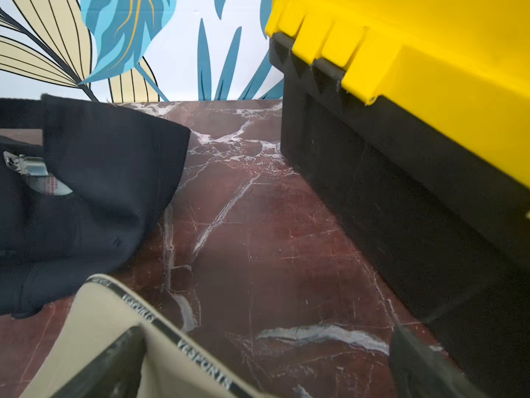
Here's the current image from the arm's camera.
For the hand to aim right at the yellow toolbox at [471, 112], up or down according to its camera?
Answer: Up
lateral delta fingertips to the yellow toolbox at [471, 112]
(in millimeters)
Answer: 82 millimetres to the right
Sideways distance, fingertips to the navy cap at [32, 200]? (in millimeters)
Answer: 196 millimetres to the left
What's the distance to the yellow toolbox at [471, 112] from the camera position? (in millimeters)
Answer: 100 millimetres
